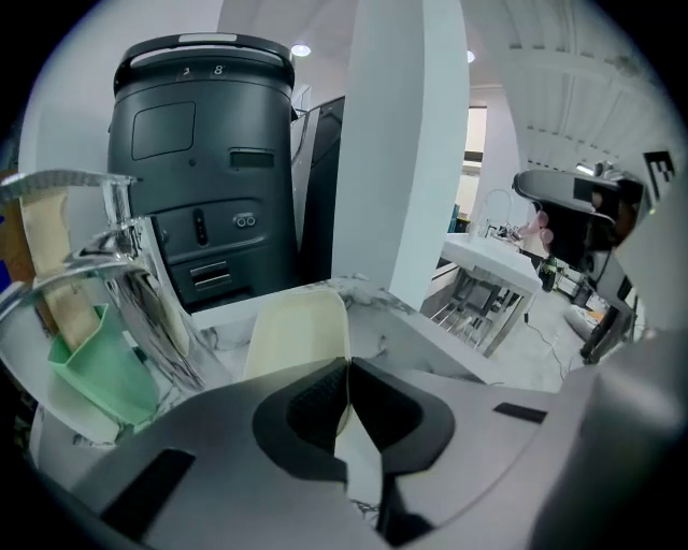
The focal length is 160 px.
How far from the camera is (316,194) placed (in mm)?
641

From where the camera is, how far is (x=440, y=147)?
0.767 feet

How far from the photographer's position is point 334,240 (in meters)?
0.460

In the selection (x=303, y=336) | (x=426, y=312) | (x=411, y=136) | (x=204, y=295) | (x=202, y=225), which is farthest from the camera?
(x=426, y=312)

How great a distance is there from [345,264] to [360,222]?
0.126 meters

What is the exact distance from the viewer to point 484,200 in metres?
2.854

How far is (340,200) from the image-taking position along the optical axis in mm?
402

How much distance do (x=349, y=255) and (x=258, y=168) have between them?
0.337m

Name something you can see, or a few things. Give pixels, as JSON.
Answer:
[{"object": "green cup", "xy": [101, 364]}]

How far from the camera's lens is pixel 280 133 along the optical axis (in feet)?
1.145

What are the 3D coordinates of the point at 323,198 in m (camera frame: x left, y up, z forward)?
(0.092, 0.313, 0.607)

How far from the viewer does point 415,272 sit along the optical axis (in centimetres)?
37.1

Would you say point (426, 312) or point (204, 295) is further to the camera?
point (426, 312)

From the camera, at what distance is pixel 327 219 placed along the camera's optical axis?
0.615 meters

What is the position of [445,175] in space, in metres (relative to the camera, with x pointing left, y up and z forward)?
(-0.211, 0.215, 0.281)

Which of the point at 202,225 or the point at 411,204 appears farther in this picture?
the point at 202,225

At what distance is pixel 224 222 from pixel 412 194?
0.435 metres

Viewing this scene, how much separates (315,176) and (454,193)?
542mm
